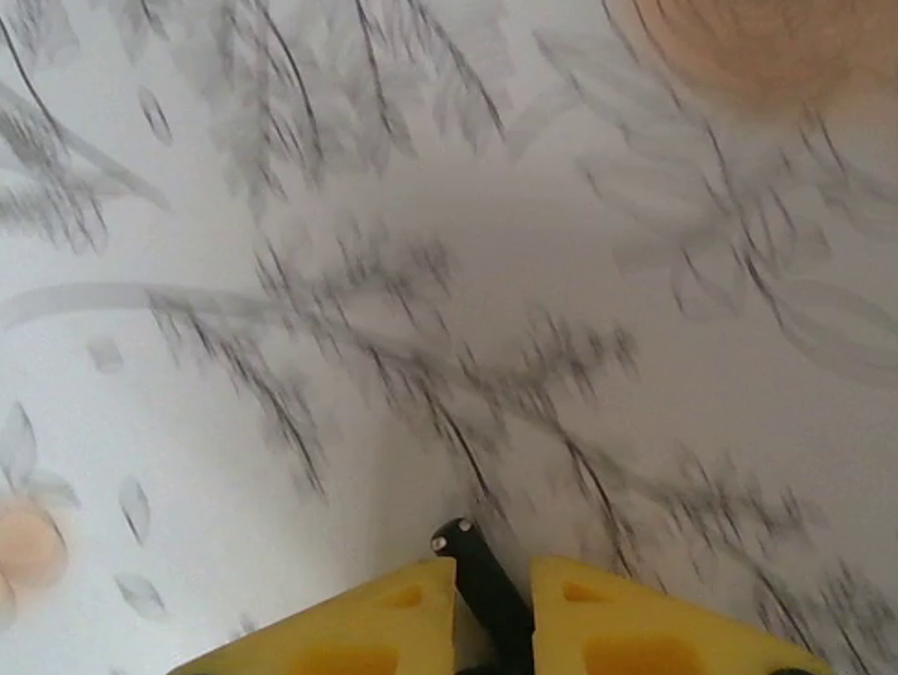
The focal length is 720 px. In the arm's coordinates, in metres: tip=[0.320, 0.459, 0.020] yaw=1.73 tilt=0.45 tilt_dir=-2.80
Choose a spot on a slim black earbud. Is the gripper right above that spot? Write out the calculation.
Slim black earbud: at (473, 568)
Where the gripper would land: (492, 589)
Offset right in the picture ≈ -0.003 m
Offset up in the picture ≈ 0.002 m
Picture right, in the arm's axes = (cos(yaw), sin(yaw)) = (cos(1.73), sin(1.73)) = (-0.159, 0.987)
Picture up, in the arm's axes = (-sin(yaw), cos(yaw)) = (-0.987, -0.159)
Move = offset right × picture right + offset up × picture up = -0.003 × (-0.159, 0.987) + 0.002 × (-0.987, -0.159) = (-0.001, -0.003) m
Goal = tip + move = (0.320, 0.459) + (-0.001, -0.003) = (0.319, 0.456) m
Distance to move = √((-0.001)² + (-0.003)²) = 0.003 m
Lined up (within 0.02 m)? 0.003 < 0.02, so yes
